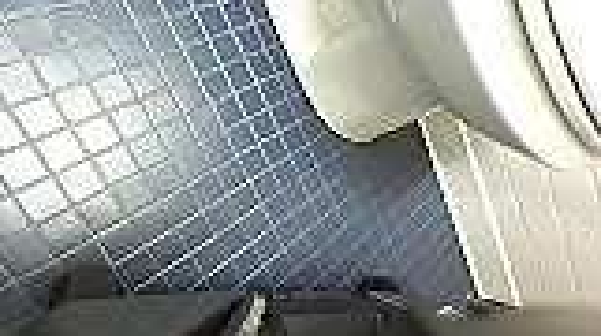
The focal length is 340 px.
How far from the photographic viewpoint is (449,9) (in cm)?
35.4

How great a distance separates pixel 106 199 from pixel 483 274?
102.5 centimetres

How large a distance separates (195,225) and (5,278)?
0.26 m

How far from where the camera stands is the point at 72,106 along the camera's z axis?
0.48 meters

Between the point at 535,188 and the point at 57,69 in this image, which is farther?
the point at 535,188

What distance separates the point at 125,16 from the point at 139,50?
0.179ft

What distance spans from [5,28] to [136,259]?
365 mm

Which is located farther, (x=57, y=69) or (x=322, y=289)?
(x=322, y=289)

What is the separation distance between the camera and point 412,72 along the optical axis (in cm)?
54.4

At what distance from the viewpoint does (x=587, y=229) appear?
0.74m

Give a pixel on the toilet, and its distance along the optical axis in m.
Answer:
[363,80], 0.608 m

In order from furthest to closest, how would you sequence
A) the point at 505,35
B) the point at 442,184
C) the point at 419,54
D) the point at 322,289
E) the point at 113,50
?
the point at 442,184 → the point at 322,289 → the point at 113,50 → the point at 419,54 → the point at 505,35

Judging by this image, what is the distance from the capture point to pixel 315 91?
689 millimetres

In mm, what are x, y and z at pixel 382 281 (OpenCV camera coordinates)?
(175, 244, 709)

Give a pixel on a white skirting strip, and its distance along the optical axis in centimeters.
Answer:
[479, 203], 90.2 centimeters

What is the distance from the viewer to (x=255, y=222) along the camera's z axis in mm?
637

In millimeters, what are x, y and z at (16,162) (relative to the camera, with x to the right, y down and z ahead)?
(-379, -7, 442)

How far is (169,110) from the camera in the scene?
56.3 centimetres

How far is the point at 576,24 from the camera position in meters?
0.32
